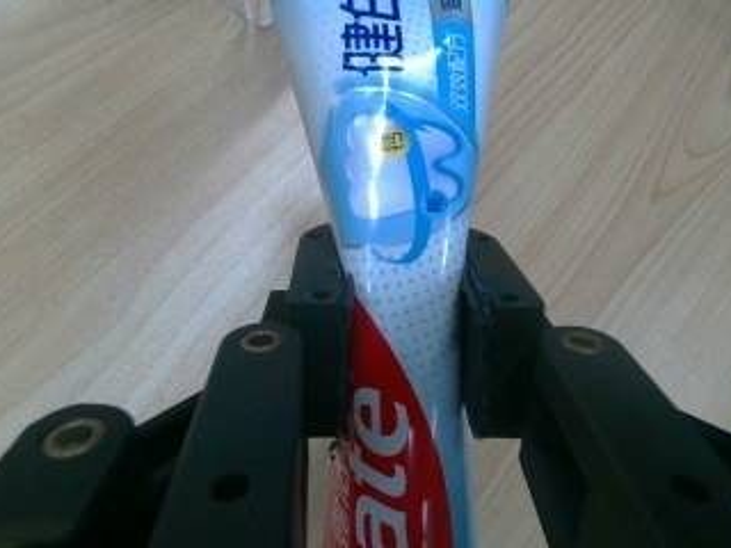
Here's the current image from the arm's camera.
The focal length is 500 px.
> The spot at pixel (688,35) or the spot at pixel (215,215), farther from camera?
The spot at pixel (688,35)
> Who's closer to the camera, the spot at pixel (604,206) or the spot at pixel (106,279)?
The spot at pixel (106,279)
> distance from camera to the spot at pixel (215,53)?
7.8 inches
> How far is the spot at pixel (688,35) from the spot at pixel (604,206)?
4.1 inches
